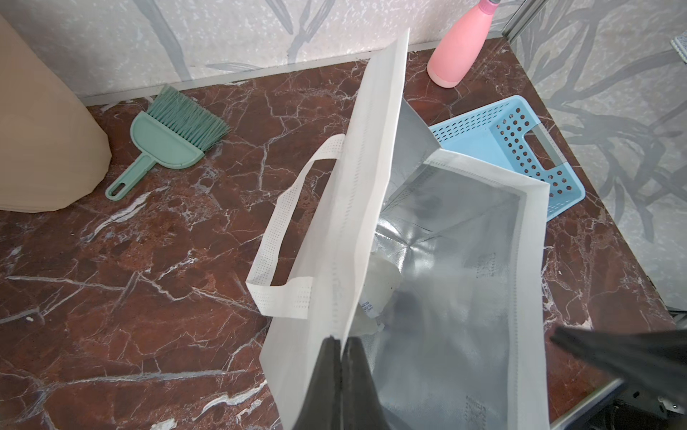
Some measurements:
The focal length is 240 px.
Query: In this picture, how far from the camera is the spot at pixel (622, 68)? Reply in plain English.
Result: The distance between the lens and the spot at pixel (622, 68) is 506 mm.
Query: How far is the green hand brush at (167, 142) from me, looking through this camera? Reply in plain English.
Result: In camera coordinates, the green hand brush at (167, 142) has a depth of 393 mm.
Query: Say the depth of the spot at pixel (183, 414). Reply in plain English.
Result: The spot at pixel (183, 414) sits 309 mm from the camera.
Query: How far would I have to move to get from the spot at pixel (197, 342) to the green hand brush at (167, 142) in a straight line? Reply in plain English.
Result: The estimated distance from the green hand brush at (167, 142) to the spot at pixel (197, 342) is 295 mm.
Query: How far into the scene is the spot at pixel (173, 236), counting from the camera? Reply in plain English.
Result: Looking through the camera, the spot at pixel (173, 236) is about 363 mm away.
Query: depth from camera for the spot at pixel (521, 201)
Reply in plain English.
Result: Seen from the camera, the spot at pixel (521, 201) lies at a depth of 234 mm.
